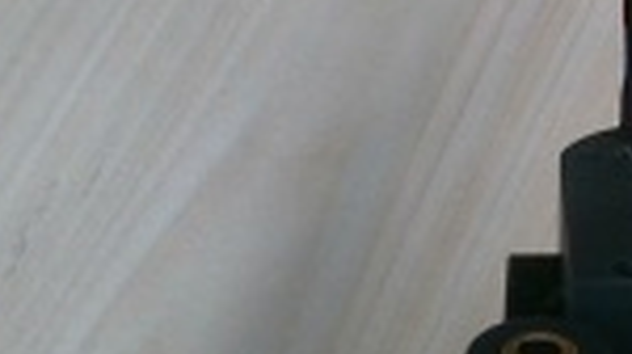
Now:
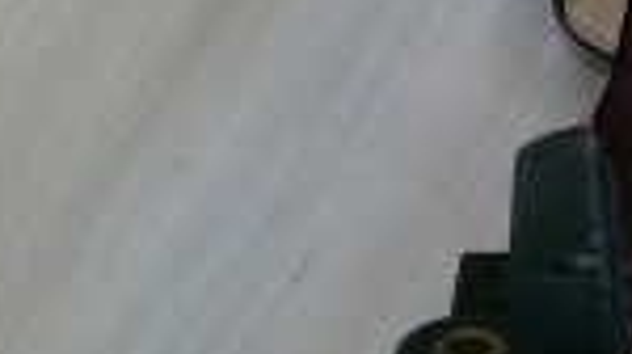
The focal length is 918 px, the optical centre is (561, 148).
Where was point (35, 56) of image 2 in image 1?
out of view
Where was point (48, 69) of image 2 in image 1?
out of view
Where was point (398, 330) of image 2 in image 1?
out of view
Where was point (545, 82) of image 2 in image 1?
out of view
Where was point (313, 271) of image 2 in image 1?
out of view
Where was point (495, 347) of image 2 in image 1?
on the gripper
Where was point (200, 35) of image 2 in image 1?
out of view
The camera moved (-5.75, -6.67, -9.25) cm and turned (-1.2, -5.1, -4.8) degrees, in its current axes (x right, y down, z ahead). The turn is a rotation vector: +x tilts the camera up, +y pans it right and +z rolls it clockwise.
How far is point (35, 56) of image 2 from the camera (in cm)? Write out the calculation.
Same point in image 1: out of view, so can't triangulate
Estimated depth ~ 29.7 cm
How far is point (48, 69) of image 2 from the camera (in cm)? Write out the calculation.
Same point in image 1: out of view, so can't triangulate
Estimated depth ~ 29.7 cm
